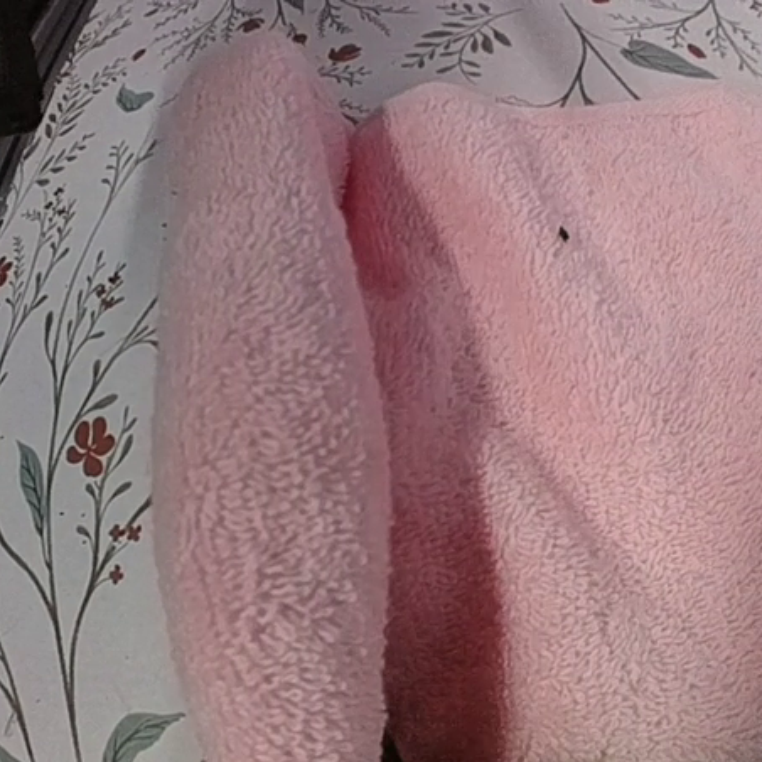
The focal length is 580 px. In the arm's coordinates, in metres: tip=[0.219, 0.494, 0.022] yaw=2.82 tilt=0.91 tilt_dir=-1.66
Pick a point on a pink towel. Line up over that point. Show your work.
Pink towel: pixel (506, 388)
Where the gripper would land: (305, 694)
Error right in the picture ≈ 0.040 m
Error up in the picture ≈ 0.049 m
Picture right, in the arm's axes = (cos(yaw), sin(yaw)) = (cos(2.82), sin(2.82)) = (-0.949, 0.316)
Picture up, in the arm's axes = (-sin(yaw), cos(yaw)) = (-0.316, -0.949)
Move = error right × picture right + error up × picture up = 0.040 × (-0.949, 0.316) + 0.049 × (-0.316, -0.949) = (-0.053, -0.034) m
New position = tip + move = (0.219, 0.494) + (-0.053, -0.034) = (0.166, 0.460) m
Distance to move = √((-0.053)² + (-0.034)²) = 0.063 m
Lined up to begin with (within 0.02 m)? 0.063 ≥ 0.02, so no
